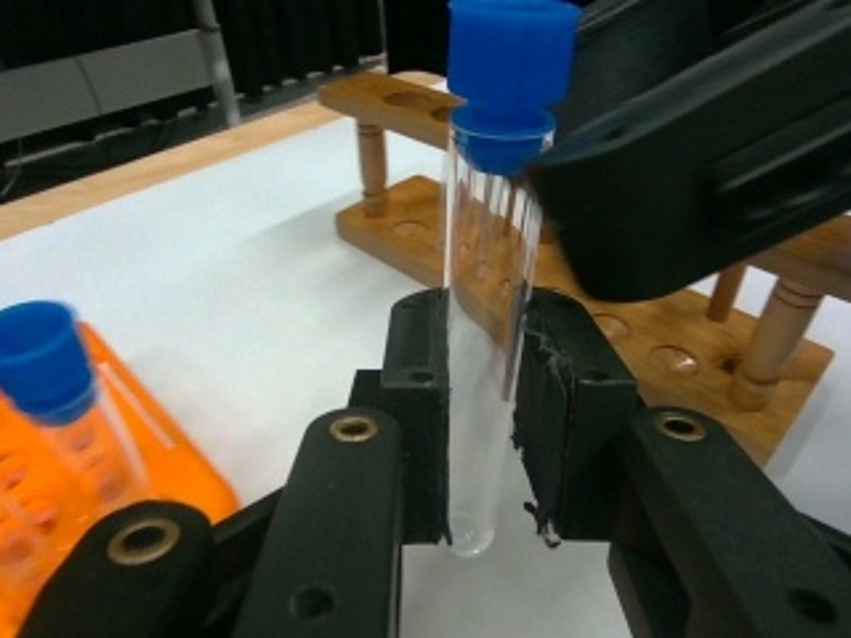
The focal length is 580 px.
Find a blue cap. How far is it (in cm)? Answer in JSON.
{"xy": [27, 346], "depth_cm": 9.7}
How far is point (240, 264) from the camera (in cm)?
31.6
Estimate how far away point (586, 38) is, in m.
0.103
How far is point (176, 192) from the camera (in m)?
0.382
